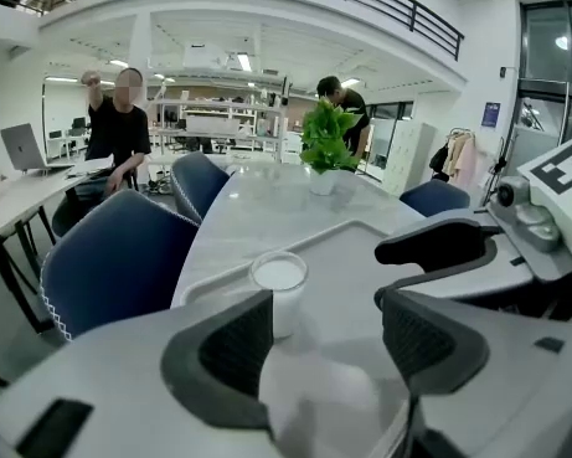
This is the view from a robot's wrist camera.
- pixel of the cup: 279,283
